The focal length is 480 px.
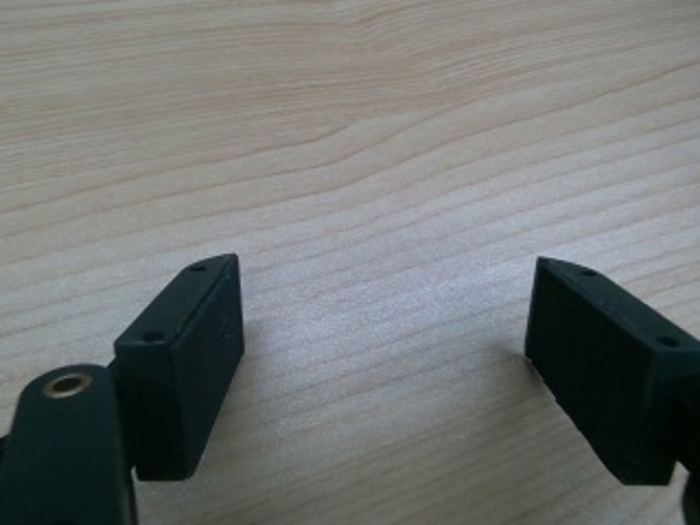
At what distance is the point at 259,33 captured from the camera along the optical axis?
0.17 metres

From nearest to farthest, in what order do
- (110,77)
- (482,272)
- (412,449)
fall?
1. (412,449)
2. (482,272)
3. (110,77)

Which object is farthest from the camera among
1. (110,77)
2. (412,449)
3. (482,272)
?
(110,77)

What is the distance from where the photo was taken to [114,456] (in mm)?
52

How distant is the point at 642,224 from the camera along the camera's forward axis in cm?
13.5

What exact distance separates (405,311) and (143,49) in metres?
0.13

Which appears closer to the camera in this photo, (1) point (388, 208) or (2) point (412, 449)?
(2) point (412, 449)

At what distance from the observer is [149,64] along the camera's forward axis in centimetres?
15.5

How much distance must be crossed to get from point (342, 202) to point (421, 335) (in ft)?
0.14

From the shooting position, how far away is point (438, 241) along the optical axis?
129 mm

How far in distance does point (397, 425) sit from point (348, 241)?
48 millimetres

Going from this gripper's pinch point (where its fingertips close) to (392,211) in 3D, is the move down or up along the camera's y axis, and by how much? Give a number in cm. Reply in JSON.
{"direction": "up", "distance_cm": 2.2}

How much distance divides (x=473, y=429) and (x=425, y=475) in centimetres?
1.5

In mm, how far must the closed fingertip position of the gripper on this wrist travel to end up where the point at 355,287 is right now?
10

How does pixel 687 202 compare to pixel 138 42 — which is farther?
pixel 138 42

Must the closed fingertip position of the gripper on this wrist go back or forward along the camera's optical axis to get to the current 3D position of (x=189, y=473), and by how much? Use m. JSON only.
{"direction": "back", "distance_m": 0.044}

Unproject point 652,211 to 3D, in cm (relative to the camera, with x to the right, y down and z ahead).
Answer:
(8.7, -1.5, 13.8)

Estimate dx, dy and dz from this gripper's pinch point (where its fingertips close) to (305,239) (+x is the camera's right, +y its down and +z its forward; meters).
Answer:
(-0.020, -0.014, 0.013)

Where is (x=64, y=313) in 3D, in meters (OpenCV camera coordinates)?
(-0.069, 0.012, 0.113)

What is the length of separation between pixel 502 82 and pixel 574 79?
0.03m

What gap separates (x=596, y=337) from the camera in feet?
0.25

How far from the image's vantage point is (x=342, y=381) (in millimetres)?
109

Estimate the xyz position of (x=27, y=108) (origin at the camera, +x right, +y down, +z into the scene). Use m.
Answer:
(-0.100, -0.048, 0.144)

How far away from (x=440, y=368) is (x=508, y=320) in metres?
0.02

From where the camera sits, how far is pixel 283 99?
151 mm

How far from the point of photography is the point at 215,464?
0.10 meters

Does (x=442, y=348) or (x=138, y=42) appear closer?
(x=442, y=348)
